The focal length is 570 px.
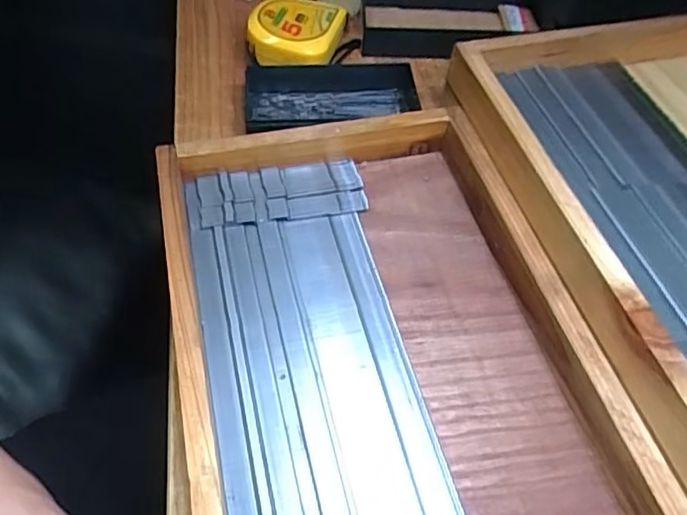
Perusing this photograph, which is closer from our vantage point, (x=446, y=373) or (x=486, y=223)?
(x=446, y=373)

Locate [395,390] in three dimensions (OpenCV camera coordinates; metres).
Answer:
(0.026, 0.068, 0.291)

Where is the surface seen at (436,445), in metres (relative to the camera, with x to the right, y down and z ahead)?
(0.044, 0.090, 0.276)

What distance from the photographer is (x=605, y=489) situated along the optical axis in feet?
0.89

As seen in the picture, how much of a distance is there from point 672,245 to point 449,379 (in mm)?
138

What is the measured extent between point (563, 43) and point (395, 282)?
0.20 metres

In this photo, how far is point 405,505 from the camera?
260mm

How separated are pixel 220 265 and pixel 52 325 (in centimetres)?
51.3

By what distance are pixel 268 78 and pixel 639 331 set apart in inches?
11.60

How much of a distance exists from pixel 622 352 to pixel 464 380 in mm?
74

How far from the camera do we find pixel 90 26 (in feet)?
2.64

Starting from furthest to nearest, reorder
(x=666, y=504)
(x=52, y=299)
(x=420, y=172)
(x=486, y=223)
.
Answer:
(x=52, y=299), (x=420, y=172), (x=486, y=223), (x=666, y=504)

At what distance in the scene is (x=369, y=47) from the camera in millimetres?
454

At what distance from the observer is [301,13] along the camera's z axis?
1.430 feet

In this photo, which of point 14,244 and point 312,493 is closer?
point 312,493

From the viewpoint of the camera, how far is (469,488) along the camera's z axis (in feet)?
0.88

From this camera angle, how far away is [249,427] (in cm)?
27.3

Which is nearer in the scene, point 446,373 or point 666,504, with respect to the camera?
point 666,504

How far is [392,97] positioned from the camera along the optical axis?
43.0 centimetres

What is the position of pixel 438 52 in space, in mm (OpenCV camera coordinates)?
(76, -167, 467)

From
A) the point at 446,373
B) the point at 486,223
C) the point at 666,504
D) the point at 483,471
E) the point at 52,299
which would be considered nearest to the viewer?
the point at 666,504

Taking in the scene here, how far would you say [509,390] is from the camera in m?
0.30

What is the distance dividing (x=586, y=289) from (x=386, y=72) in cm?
22.1
